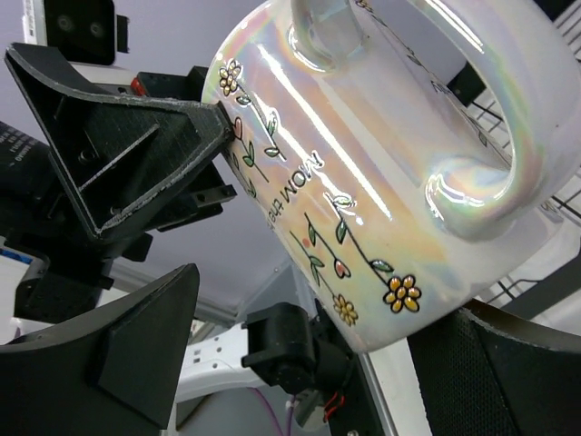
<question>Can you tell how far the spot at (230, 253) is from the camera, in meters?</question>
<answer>0.71 m</answer>
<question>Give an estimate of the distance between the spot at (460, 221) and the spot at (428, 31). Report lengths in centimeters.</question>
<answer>52 cm</answer>
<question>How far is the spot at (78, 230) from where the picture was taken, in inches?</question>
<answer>10 in</answer>
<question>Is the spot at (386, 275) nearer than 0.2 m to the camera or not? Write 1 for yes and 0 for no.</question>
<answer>1</answer>
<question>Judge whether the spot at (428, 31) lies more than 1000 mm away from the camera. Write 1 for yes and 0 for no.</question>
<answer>0</answer>
